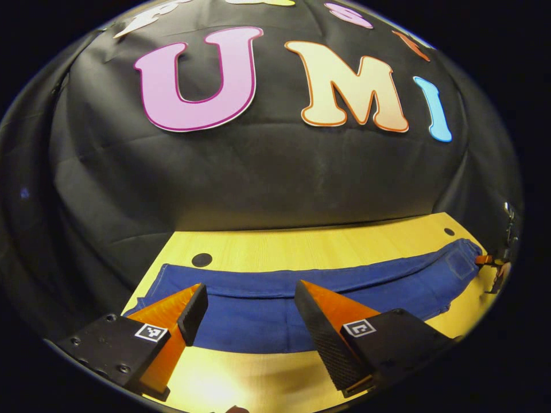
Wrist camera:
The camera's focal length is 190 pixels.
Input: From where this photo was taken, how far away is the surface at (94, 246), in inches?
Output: About 16.4 in.
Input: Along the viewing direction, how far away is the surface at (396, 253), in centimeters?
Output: Somewhere near 40.6 cm.
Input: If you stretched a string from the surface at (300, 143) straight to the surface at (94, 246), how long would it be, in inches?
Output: It comes to 31.2 in.
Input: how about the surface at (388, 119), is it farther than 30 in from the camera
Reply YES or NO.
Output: NO
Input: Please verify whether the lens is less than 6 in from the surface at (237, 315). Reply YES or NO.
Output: NO
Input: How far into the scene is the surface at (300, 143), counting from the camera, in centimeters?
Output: 39.3 cm.
